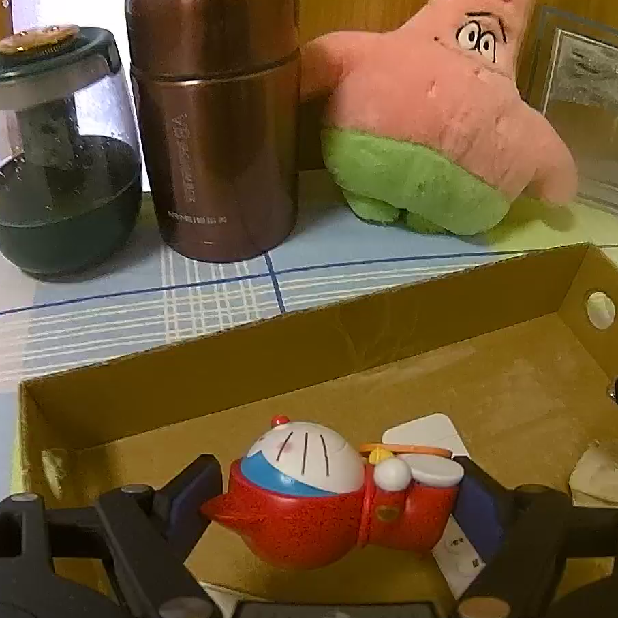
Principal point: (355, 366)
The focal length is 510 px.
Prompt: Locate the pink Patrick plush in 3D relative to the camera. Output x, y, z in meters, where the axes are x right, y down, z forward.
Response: (0.064, -0.130, 0.307)

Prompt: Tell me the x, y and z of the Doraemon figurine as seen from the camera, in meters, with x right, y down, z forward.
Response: (-0.009, 0.039, 0.123)

